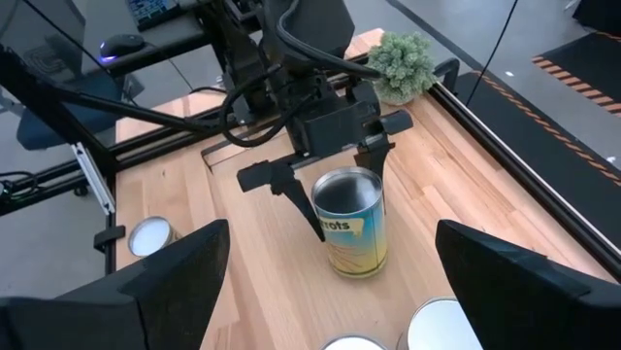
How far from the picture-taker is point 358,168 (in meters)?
0.326

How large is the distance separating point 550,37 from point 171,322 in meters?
2.796

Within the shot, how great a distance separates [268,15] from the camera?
23.2 centimetres

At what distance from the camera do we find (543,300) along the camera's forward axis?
65 mm

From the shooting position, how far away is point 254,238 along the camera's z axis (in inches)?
15.51

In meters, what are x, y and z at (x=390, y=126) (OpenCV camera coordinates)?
(0.081, -0.049, 0.306)

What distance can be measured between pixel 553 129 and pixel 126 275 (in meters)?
2.062

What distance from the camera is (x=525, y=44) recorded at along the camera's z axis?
209.1 cm

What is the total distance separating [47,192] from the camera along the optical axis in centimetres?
68.5

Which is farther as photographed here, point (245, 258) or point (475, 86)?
point (475, 86)

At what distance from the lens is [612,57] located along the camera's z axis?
6.156ft

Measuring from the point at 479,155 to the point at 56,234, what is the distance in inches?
81.20

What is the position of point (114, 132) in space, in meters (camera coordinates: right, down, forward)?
(-0.512, -0.119, 0.830)

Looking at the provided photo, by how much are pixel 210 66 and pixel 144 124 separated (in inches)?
58.77

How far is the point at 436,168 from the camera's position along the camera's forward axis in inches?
23.38

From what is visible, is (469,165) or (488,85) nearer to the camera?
(469,165)

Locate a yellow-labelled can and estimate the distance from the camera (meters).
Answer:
(353, 233), 0.313 meters

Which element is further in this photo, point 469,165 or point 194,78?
point 194,78
